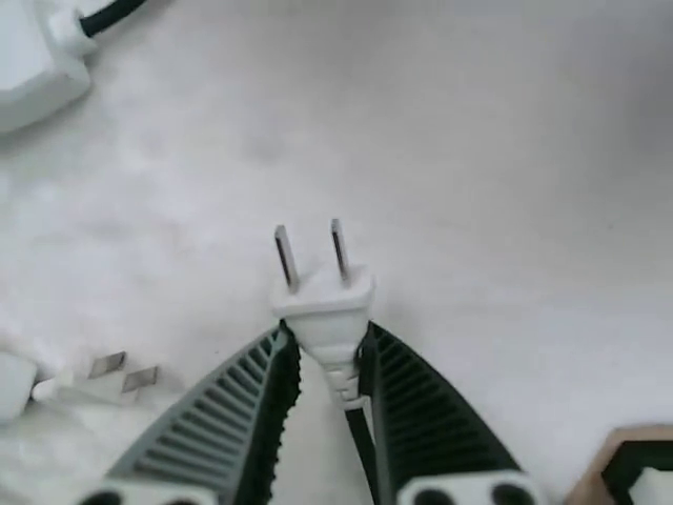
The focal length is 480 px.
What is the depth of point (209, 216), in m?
0.142
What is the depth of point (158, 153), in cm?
14.0
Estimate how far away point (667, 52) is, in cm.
10.7
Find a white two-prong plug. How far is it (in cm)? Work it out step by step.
Position in the image: (323, 304)
Opposite edges: (272, 310), (369, 316)
Size in pixels = sqrt((369 - 272)**2 + (316 - 310)**2) = 97 px
Physical size ~ 2.4 cm
Distance from the camera = focal length * physical size / size in pixels = 480 * 2.4 / 97 = 11.9 cm
